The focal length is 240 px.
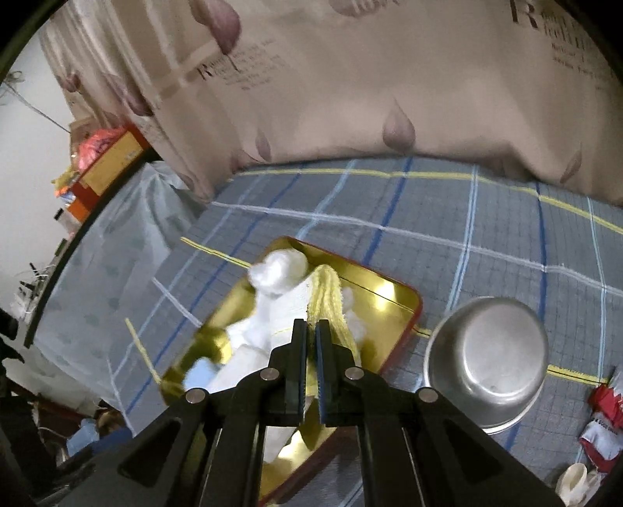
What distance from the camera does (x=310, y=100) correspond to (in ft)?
0.987

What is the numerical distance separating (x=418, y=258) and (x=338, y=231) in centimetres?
9.9

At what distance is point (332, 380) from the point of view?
77 millimetres

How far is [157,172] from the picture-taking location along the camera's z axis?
0.667 metres

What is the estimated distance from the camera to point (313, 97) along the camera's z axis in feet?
0.969

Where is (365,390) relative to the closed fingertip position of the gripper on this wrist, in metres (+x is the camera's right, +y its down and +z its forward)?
(0.017, 0.005, -0.058)

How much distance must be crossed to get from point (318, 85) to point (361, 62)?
7.7 cm

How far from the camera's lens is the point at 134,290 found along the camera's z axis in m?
0.730

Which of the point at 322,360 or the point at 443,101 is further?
the point at 443,101

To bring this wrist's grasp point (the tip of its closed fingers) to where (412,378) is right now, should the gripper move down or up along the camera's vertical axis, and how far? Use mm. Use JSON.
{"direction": "down", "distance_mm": 52}

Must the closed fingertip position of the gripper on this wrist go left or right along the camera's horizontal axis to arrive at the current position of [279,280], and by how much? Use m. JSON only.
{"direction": "left", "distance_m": 0.028}

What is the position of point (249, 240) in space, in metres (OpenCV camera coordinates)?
(-0.084, -0.035, 0.327)

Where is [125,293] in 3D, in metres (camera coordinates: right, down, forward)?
(-0.688, 0.105, 0.706)

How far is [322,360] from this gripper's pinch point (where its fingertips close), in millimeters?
41

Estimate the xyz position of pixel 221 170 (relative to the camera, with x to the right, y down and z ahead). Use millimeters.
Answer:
(-209, -226, 514)

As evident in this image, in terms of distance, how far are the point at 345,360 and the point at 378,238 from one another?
7.20 inches

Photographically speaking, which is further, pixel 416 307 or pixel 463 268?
pixel 463 268

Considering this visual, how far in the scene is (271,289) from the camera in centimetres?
21.3

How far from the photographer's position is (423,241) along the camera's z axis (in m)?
0.227

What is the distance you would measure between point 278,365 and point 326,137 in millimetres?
361

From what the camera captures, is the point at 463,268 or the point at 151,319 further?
the point at 151,319

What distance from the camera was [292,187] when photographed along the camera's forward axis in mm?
372

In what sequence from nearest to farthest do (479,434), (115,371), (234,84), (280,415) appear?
(479,434) < (280,415) < (115,371) < (234,84)

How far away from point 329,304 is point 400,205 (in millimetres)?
188

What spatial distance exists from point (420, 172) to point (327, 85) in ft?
0.585

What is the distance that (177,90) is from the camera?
1.146 feet

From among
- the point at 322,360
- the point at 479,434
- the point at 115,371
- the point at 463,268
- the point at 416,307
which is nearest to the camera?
the point at 479,434
